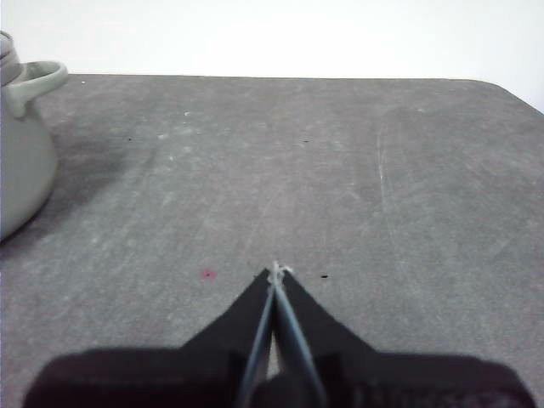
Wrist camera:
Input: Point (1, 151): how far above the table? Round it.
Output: 3 inches
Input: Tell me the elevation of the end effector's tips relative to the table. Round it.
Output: 4 inches
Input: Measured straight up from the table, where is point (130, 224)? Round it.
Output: 0 inches
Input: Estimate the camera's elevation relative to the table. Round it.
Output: 8 inches
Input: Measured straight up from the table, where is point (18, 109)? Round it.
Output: 4 inches
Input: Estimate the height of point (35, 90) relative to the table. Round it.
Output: 4 inches
